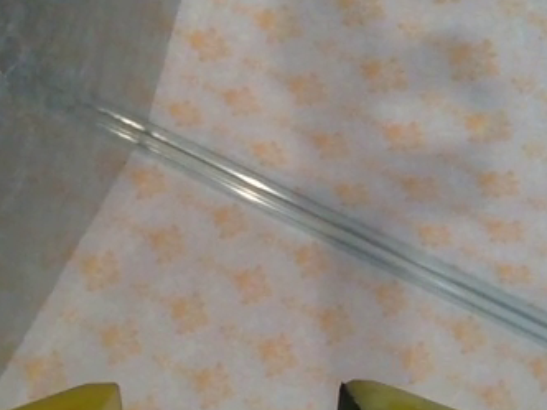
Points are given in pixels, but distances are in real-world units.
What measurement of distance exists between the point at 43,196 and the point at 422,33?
38.5 cm

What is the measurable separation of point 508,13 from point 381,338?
47.1 centimetres

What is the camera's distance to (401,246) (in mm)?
929

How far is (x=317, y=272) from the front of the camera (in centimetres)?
90.3

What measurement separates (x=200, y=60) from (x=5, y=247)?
0.391 metres

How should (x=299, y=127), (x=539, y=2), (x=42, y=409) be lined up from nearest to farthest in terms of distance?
(x=42, y=409) < (x=539, y=2) < (x=299, y=127)

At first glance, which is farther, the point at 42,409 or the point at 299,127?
the point at 299,127

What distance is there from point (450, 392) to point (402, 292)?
5.68 inches

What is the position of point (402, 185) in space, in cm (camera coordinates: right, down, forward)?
(16.1, -2.6, 82.8)

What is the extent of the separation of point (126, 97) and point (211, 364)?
1.198ft

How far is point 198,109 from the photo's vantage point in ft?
2.730

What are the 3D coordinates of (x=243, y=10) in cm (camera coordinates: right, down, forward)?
(-3.2, -20.4, 67.1)

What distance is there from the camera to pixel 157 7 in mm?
541

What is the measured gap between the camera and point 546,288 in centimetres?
91.1

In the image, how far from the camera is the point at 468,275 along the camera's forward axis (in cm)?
94.2

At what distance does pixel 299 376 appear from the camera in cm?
83.4

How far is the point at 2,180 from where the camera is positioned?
14.02 inches

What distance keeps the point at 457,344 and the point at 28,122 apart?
73.0 cm

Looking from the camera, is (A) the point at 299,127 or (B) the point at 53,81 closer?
(B) the point at 53,81

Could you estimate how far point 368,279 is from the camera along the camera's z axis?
3.027 ft

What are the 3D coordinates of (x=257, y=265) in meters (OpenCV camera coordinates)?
(-0.022, 0.081, 0.880)

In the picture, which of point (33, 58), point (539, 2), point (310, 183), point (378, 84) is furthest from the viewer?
point (310, 183)
